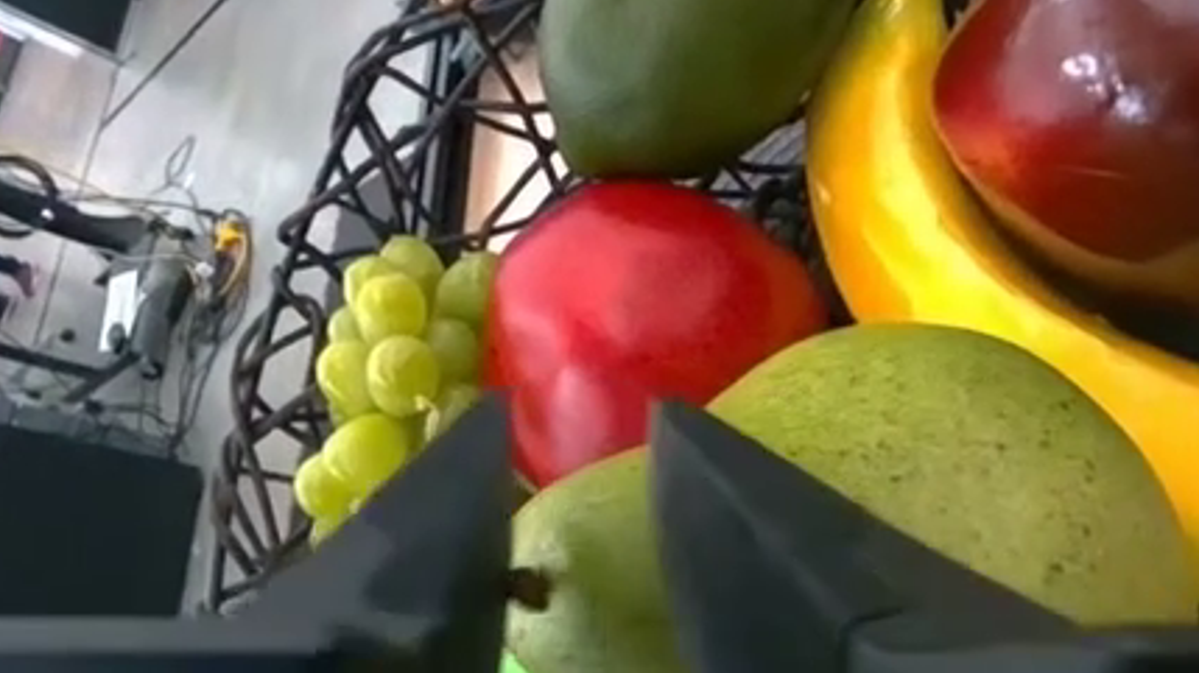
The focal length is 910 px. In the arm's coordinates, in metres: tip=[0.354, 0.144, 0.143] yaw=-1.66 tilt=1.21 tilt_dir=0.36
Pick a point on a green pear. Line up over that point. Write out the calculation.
Green pear: pixel (920, 411)
Going straight down, the gripper lands at: (610, 444)
Gap right in the image ≈ 0.025 m
Gap up in the image ≈ 0.005 m
Image right, in the arm's axes = (cos(yaw), sin(yaw)) = (cos(-1.66), sin(-1.66)) = (-0.089, -0.996)
Image up, in the arm's axes = (-sin(yaw), cos(yaw)) = (0.996, -0.089)
Move = gap right × image right + gap up × image up = 0.025 × (-0.089, -0.996) + 0.005 × (0.996, -0.089) = (0.003, -0.025) m
New position = tip + move = (0.354, 0.144) + (0.003, -0.025) = (0.357, 0.119) m
Distance to move = √(0.003² + (-0.025)²) = 0.025 m
Lined up before moving (within 0.02 m)? 0.025 ≥ 0.02, so no
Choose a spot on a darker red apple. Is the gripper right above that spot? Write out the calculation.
Darker red apple: pixel (1161, 76)
Going straight down, the gripper lands at: (610, 444)
Gap right in the image ≈ 0.065 m
Gap up in the image ≈ 0.043 m
Image right, in the arm's axes = (cos(yaw), sin(yaw)) = (cos(-1.66), sin(-1.66)) = (-0.089, -0.996)
Image up, in the arm's axes = (-sin(yaw), cos(yaw)) = (0.996, -0.089)
Move = gap right × image right + gap up × image up = 0.065 × (-0.089, -0.996) + 0.043 × (0.996, -0.089) = (0.037, -0.069) m
New position = tip + move = (0.354, 0.144) + (0.037, -0.069) = (0.391, 0.075) m
Distance to move = √(0.037² + (-0.069)²) = 0.078 m
Lined up (within 0.02 m)? 0.078 ≥ 0.02, so no
